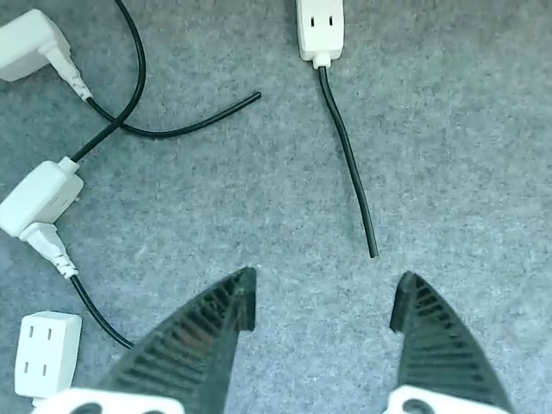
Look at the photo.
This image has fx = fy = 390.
Prompt: Estimate how far from the lens point (355, 77) is. (Unit: cm) Roughly is fine.
Response: Its depth is about 28 cm.

Prompt: Estimate, in the real 3D scene, the distance from point (517, 164) to point (306, 32). (Unit: cm) Roughly is fine.
Response: Around 17 cm, point to point.

Prompt: how far between point (394, 194) and point (392, 99)
(Unit: cm) Roughly is fine.
Response: About 7 cm apart.

Prompt: Could you check if point (391, 141) is closer to the camera than 19 cm? True or false?
Response: False.

Prompt: Along the viewing direction, how far away is point (4, 342)? (Unit: cm) Roughly is fine.
Response: Looks like 26 cm.

Prompt: distance camera point (392, 99)
(Unit: cm) Roughly is fine.
Response: It's roughly 28 cm from the lens.

Prompt: Estimate how far from the lens point (306, 32) is. (Unit: cm) Roughly is fine.
Response: Close to 26 cm.

Prompt: how far away is point (517, 164) from the camera in this shot
(Unit: cm) Roughly is fine.
Response: 27 cm from the camera.

